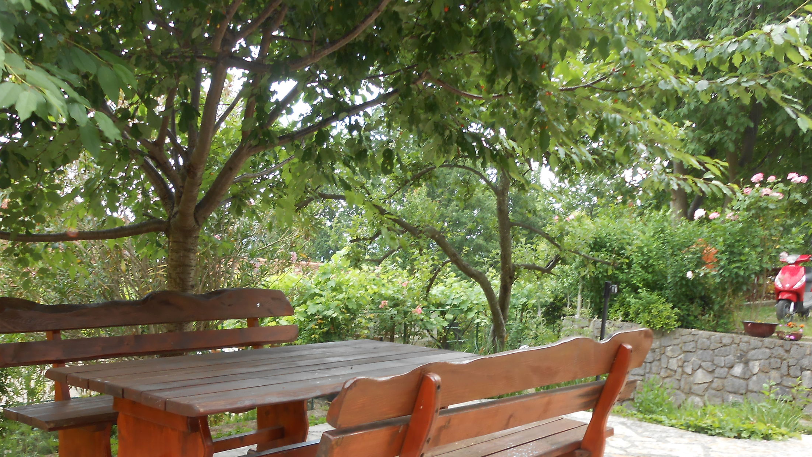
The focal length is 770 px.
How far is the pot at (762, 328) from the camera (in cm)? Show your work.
Edges: (742, 323), (777, 326)
Real span ≈ 33.6 cm
Span in the image = √((777 − 742)² + (326 − 323)²) = 35 px
Depth = focal length × real span ÷ span in the image = 770 × 33.6 ÷ 35 = 739.2 cm
